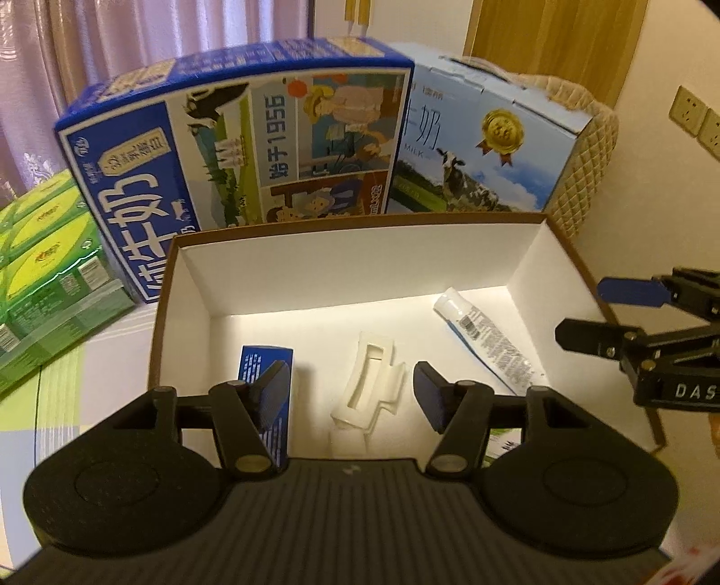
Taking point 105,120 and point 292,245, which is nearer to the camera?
point 105,120

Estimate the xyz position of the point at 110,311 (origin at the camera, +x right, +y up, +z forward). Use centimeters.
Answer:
(-25.7, -2.7, 28.8)

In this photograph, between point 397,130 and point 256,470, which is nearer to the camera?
point 256,470

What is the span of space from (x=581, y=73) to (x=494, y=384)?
1.991ft

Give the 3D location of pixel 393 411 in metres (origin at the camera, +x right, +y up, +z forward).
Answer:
(0.036, -0.110, 0.279)

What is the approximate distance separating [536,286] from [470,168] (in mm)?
148

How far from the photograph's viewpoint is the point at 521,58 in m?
0.386

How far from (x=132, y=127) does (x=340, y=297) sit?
0.790 feet

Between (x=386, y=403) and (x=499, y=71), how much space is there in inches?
15.37

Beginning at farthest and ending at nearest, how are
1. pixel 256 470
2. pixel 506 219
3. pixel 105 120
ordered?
1. pixel 506 219
2. pixel 105 120
3. pixel 256 470

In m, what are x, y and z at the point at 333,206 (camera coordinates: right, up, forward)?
(-0.018, 0.076, 0.312)

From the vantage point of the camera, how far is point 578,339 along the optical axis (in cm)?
15.1

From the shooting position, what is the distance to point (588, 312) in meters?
0.244

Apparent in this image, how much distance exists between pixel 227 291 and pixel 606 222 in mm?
874

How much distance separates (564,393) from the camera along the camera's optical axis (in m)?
0.276

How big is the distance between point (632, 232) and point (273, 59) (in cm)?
85.1

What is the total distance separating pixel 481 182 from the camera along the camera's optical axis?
340 mm

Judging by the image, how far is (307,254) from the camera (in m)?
0.273

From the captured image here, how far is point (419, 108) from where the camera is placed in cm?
33.8

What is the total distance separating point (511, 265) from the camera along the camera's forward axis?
1.114 ft

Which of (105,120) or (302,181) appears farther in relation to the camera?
(302,181)

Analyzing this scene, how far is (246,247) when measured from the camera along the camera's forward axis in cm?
25.3

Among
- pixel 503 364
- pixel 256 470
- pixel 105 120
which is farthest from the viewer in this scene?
pixel 503 364
